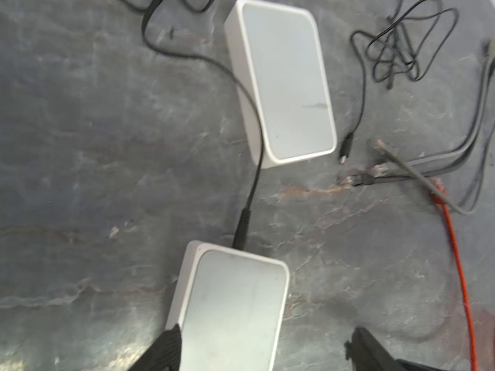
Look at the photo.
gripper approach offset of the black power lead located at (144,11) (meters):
0.122
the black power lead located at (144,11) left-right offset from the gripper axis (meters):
left 0.068
